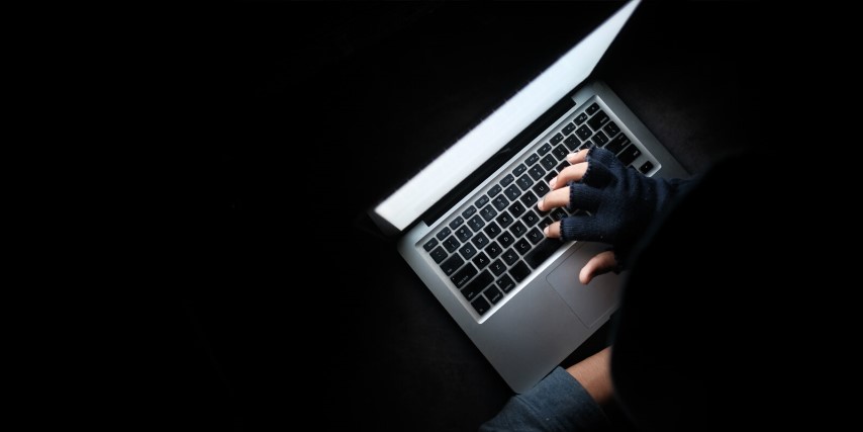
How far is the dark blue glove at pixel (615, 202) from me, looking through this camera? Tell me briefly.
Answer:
From the lens, the dark blue glove at pixel (615, 202) is about 51.6 centimeters away.
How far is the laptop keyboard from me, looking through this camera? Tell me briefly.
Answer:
From the lens, the laptop keyboard is about 54.8 centimeters away.
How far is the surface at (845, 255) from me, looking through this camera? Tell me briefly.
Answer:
From the lens, the surface at (845, 255) is about 36.4 centimeters away.
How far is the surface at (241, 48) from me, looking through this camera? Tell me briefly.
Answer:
From the lens, the surface at (241, 48) is about 38.8 centimeters away.
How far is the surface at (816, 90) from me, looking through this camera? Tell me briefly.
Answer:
From the lens, the surface at (816, 90) is about 58.9 centimeters away.
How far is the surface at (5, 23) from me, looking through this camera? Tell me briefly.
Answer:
From the lens, the surface at (5, 23) is about 36.7 centimeters away.
